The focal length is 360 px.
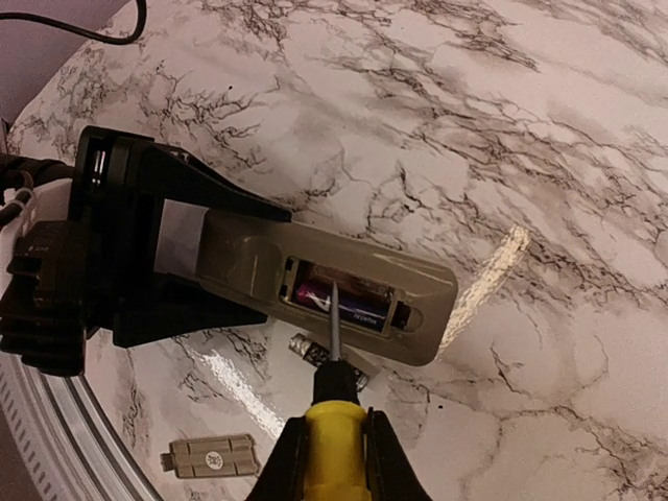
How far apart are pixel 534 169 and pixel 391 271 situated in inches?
4.55

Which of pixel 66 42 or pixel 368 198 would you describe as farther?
pixel 66 42

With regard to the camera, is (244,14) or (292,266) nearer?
(292,266)

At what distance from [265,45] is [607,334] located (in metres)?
0.32

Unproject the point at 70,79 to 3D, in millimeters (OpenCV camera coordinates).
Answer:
(-344, -226, 363)

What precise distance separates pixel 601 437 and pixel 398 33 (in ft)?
0.99

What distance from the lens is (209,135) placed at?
0.25m

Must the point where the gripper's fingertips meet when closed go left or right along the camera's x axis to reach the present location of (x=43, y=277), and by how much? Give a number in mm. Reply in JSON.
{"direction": "left", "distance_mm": 70}

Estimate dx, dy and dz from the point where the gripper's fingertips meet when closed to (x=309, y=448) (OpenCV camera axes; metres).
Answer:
(-0.006, -0.001, -0.013)

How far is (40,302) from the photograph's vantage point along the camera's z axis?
0.07 meters

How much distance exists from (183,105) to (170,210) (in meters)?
0.10

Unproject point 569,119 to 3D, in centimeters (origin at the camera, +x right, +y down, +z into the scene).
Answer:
(16.0, -8.4, 18.9)

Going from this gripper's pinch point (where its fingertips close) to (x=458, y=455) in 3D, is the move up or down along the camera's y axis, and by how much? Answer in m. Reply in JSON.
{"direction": "down", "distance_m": 0.051}

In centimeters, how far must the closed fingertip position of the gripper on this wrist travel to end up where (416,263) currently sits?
8.2

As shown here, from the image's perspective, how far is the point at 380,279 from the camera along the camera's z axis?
6.04 inches

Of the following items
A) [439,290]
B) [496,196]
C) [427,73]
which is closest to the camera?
[439,290]

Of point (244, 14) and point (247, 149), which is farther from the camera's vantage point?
point (244, 14)

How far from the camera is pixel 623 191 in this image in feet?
0.55

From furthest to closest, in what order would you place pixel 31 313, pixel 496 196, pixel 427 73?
pixel 427 73 → pixel 496 196 → pixel 31 313

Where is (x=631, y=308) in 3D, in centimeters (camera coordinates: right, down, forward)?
(16.9, 3.3, 14.7)

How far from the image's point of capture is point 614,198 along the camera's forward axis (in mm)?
167

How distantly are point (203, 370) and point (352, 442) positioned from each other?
138 mm

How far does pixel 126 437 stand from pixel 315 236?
0.600ft

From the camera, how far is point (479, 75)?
8.45 inches

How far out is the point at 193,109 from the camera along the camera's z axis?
0.27 meters

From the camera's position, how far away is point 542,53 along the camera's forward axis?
0.21 metres

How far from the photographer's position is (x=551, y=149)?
0.612ft
